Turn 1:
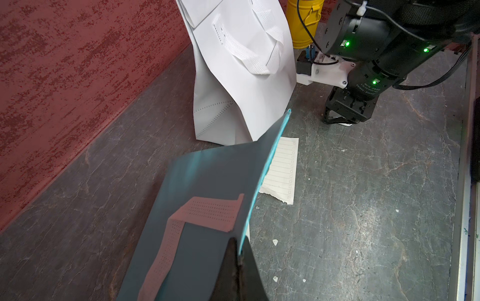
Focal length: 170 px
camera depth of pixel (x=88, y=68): 372 mm
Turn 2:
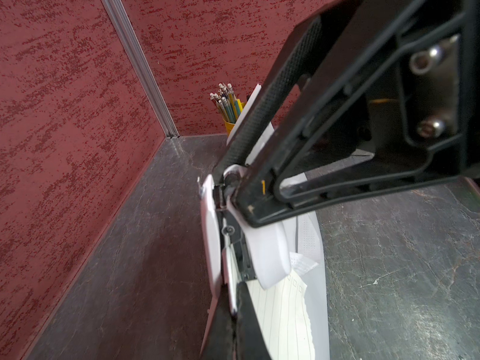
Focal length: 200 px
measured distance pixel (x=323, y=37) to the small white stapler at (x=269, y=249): 87 mm
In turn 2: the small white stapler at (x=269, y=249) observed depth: 88 mm
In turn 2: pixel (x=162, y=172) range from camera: 557 mm
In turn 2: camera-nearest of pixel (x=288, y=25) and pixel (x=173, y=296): pixel (x=173, y=296)
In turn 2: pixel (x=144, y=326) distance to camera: 310 mm
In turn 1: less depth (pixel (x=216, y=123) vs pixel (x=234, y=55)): pixel (x=234, y=55)
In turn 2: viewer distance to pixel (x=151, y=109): 655 mm
